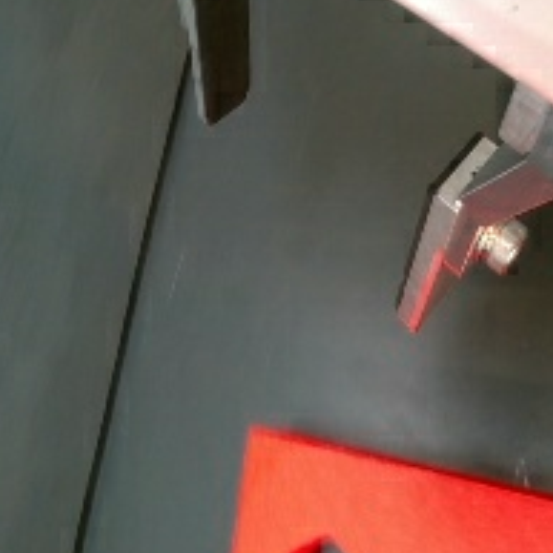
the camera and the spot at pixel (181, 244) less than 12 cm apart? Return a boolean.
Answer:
false
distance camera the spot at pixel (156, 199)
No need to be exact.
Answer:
31 cm
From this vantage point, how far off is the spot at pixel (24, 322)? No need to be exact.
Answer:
26 cm
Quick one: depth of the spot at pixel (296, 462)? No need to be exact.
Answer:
19 cm
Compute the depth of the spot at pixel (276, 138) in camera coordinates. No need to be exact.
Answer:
28 cm
